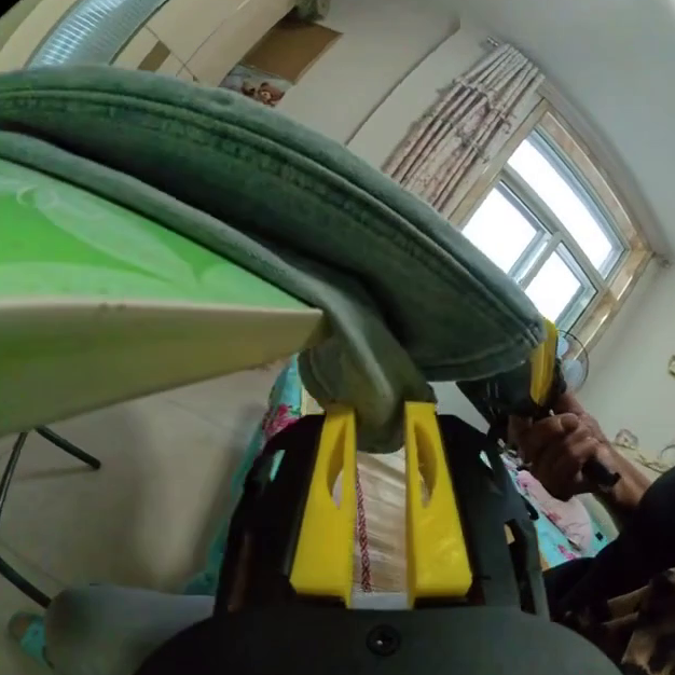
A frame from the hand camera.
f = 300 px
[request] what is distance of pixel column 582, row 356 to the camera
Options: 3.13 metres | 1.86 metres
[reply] 1.86 metres
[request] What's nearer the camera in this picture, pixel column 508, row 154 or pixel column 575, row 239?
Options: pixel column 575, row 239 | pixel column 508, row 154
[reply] pixel column 508, row 154
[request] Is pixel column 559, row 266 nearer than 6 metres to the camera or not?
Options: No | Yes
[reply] Yes
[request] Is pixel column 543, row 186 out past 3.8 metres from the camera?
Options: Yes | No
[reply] No
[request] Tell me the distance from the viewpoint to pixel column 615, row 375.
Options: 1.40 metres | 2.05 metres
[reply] 2.05 metres
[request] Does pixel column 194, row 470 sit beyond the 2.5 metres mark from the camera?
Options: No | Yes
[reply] No
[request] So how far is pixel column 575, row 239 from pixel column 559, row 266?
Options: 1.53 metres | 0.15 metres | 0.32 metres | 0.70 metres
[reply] 0.32 metres
